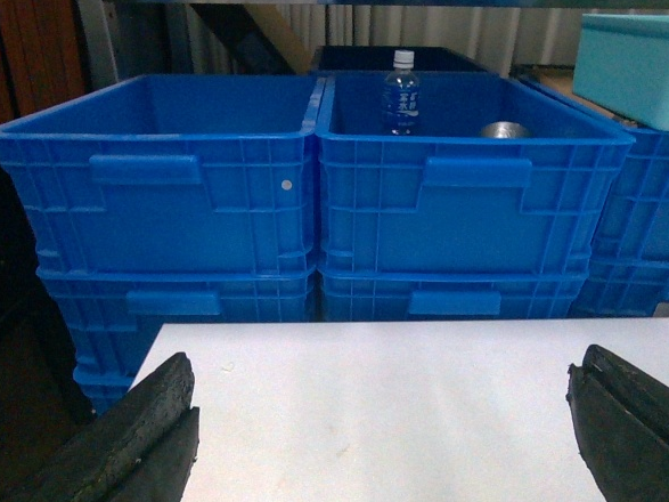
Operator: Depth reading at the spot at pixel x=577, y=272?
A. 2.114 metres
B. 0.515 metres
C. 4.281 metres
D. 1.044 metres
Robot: B.
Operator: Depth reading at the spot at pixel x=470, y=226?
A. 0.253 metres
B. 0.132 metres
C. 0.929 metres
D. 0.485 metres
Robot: D.
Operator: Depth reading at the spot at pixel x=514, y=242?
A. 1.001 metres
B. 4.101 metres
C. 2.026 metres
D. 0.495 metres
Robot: D.
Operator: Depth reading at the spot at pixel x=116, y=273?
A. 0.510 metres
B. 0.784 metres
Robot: A.
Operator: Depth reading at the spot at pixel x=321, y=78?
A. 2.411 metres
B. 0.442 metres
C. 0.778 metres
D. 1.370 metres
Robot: C.
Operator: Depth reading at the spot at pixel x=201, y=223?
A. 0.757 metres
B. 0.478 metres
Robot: B.
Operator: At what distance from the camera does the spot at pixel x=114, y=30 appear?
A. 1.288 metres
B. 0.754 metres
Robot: B.
